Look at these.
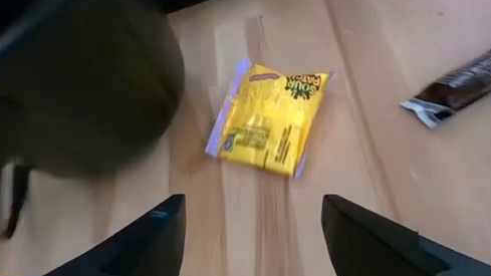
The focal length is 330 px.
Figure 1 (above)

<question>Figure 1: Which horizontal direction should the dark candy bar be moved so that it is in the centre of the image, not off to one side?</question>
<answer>left</answer>
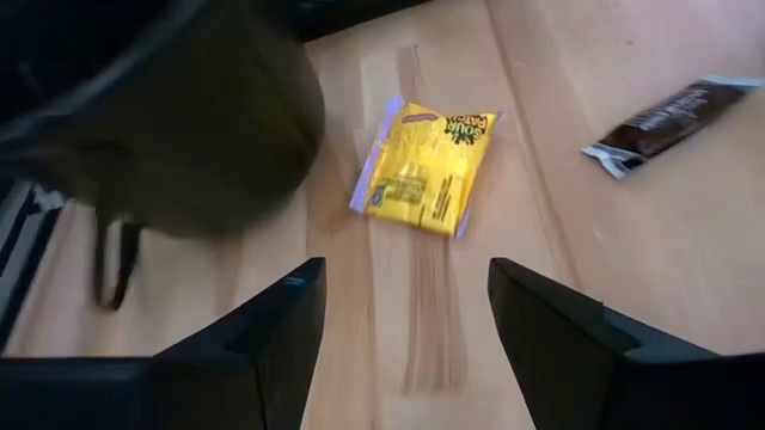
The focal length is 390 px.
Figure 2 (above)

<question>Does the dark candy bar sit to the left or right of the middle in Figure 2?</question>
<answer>right</answer>
